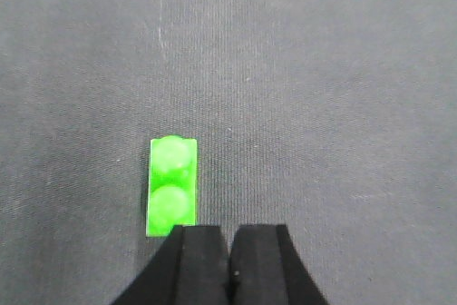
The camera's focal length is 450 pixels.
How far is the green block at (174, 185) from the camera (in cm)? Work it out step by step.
Actual size ≈ 3.0 cm
Endpoints: (149, 185), (195, 186)
Size in pixels = √((195 - 149)² + (186 - 185)²) = 46 px
Distance from the camera = focal length × actual size / size in pixels = 450 × 3.0 / 46 = 29.3 cm
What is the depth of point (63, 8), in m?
0.36
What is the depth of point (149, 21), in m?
0.36
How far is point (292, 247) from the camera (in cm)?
10.3
